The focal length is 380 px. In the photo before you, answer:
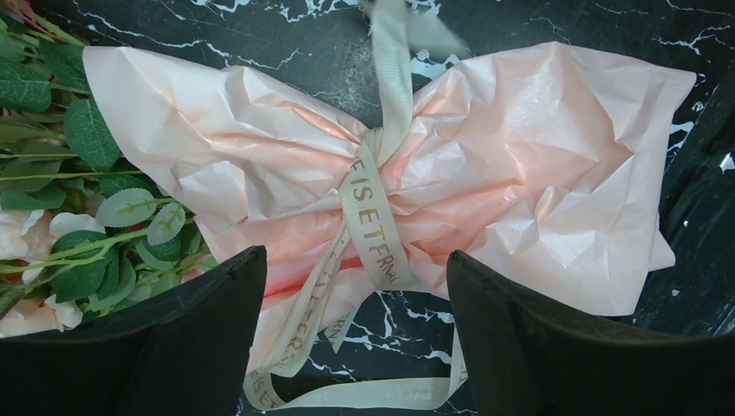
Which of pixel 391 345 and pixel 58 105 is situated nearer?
pixel 58 105

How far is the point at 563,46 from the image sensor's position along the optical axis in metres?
0.217

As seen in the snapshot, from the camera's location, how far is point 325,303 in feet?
0.690

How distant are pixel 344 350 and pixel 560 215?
193 millimetres

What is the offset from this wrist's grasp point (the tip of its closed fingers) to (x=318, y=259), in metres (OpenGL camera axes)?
(-0.020, -0.008, -0.054)

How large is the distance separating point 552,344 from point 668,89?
0.196 metres

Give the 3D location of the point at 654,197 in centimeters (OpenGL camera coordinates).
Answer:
(15.3, 0.8, -19.2)

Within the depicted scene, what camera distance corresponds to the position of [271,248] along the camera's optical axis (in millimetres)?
212

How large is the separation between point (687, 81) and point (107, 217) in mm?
344

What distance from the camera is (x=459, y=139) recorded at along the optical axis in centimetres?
21.3

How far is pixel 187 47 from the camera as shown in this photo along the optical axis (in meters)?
0.262

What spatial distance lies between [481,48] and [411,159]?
103mm

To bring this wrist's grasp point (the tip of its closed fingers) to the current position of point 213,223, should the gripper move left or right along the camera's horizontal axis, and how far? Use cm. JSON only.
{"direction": "left", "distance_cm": 6.5}

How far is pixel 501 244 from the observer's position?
0.665 feet

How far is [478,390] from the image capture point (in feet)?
0.364

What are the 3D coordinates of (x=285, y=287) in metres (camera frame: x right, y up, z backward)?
(-0.043, -0.043, -0.214)

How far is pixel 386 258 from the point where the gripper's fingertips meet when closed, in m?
0.052

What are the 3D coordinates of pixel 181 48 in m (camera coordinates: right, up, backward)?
(-0.127, 0.115, -0.263)

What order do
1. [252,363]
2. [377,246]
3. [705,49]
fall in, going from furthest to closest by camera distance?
[705,49] → [252,363] → [377,246]

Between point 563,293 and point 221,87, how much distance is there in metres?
0.220

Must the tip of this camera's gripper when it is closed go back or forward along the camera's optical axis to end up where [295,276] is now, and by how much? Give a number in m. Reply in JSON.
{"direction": "forward", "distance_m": 0.061}

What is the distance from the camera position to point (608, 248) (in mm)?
205

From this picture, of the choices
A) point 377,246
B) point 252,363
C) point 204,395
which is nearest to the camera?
point 204,395

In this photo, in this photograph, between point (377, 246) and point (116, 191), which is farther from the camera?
point (116, 191)

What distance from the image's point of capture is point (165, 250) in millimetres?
261

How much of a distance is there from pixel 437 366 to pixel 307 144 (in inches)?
8.11

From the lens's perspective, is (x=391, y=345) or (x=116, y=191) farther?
(x=391, y=345)
